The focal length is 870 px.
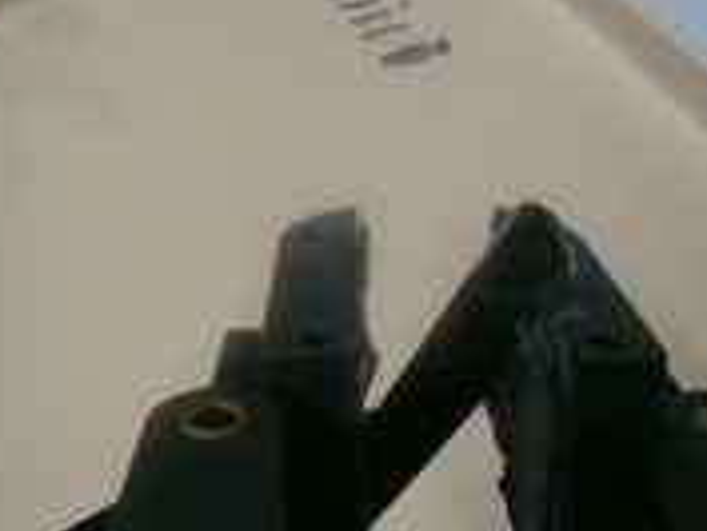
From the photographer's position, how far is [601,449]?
7.6 cm

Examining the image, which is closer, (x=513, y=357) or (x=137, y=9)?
(x=513, y=357)

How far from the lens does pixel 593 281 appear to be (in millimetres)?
85

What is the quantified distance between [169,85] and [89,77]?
0.031 meters

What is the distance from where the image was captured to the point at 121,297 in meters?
0.221

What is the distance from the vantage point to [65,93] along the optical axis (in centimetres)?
27.1

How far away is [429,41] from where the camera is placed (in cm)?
24.2

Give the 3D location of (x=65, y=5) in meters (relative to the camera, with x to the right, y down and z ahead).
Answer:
(-0.100, -0.090, 0.297)

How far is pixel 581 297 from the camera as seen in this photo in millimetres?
83

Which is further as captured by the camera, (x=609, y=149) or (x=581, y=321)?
(x=609, y=149)

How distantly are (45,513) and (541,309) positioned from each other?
0.485 ft

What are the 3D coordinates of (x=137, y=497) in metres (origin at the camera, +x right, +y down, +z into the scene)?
(-0.016, 0.017, 0.065)

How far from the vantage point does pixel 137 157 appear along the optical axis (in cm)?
24.7

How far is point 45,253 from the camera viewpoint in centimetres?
23.6

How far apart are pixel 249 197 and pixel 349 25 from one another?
0.065m

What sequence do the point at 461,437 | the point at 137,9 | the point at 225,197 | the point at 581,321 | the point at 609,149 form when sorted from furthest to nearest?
the point at 137,9 > the point at 225,197 > the point at 609,149 > the point at 461,437 > the point at 581,321

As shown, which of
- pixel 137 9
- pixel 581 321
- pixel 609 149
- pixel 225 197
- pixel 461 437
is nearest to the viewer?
pixel 581 321

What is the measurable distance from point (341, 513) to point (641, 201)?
14.0 cm

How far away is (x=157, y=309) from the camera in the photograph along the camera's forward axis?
21.6cm

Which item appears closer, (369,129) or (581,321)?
(581,321)

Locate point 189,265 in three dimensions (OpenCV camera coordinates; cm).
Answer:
(-4.2, 0.0, 22.1)

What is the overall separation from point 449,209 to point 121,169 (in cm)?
9.7
